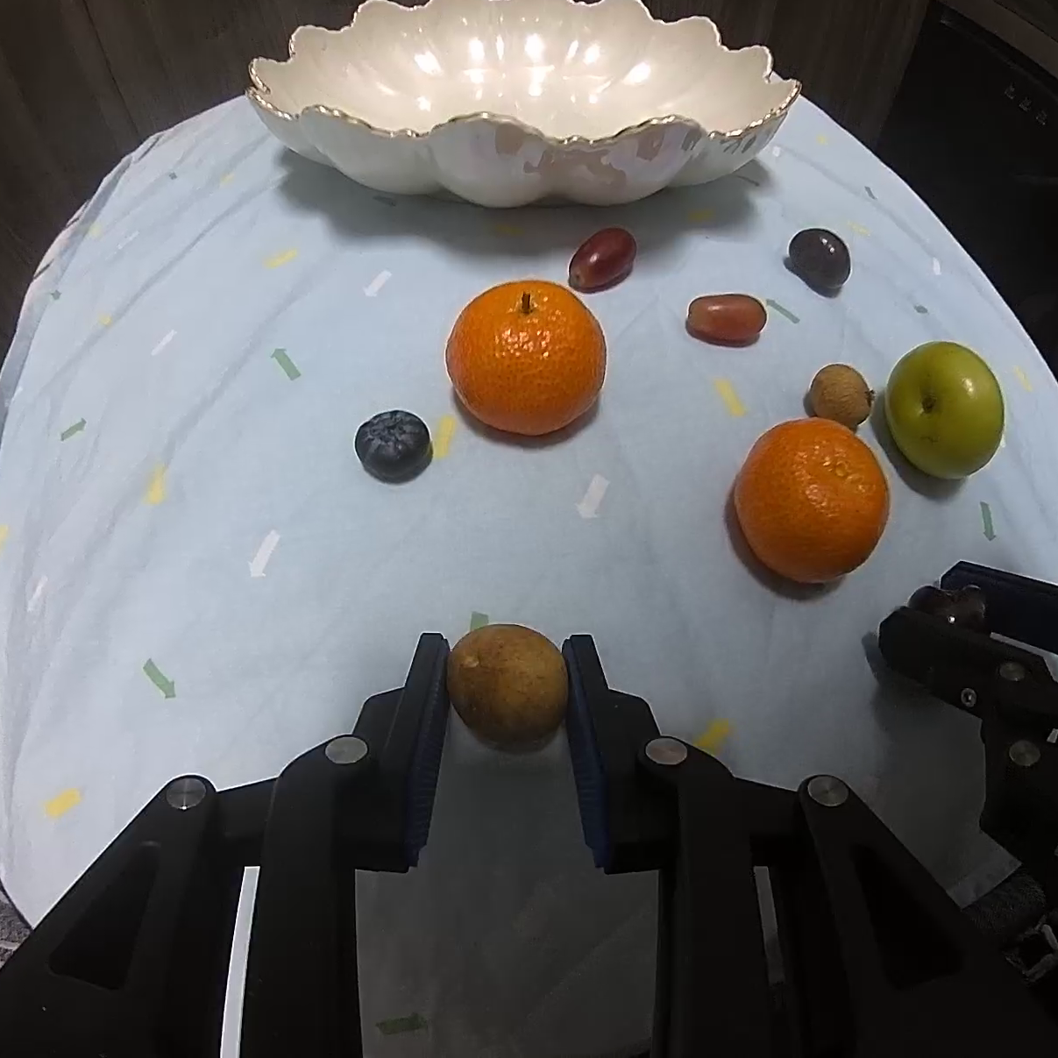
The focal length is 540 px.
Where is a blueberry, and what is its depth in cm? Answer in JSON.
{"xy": [391, 443], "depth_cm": 15.1}
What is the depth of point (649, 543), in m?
0.147
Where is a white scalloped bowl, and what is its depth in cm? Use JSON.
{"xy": [370, 151], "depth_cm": 16.2}
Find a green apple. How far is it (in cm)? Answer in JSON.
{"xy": [946, 409], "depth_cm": 12.8}
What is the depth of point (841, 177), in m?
0.238
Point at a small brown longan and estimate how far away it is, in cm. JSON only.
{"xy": [506, 683], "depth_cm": 10.1}
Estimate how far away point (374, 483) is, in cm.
15.6
